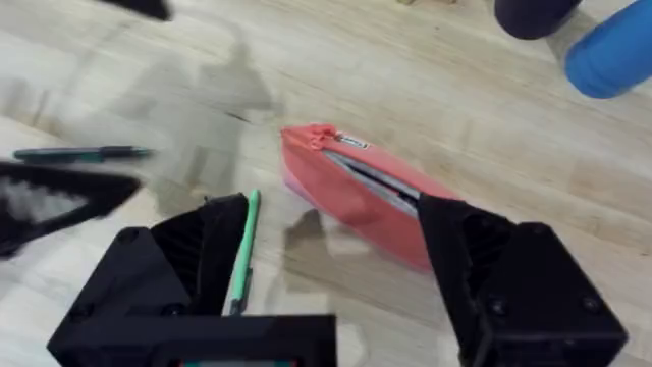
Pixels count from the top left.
Work out how far the bag @ (368, 199) is from the camera's viewpoint. (Unit: m)
~0.317 metres.

Please tell me the depth of the blue cylinder @ (611, 51) as seen from the camera. (Unit: m)
~0.361 metres.

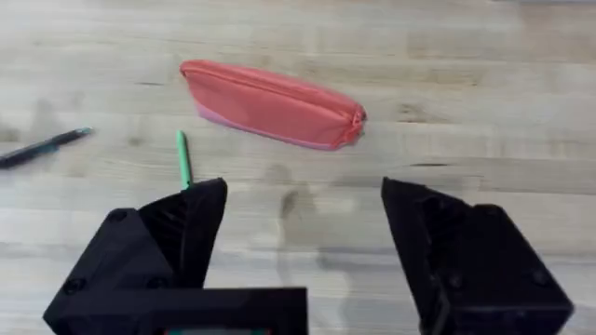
Work out how far the bag @ (270, 102) is from the camera's viewpoint. (Unit: m)
~0.391 metres.

Please tell me the depth of the green pen @ (182, 159) as seen from the camera. (Unit: m)
~0.462 metres.

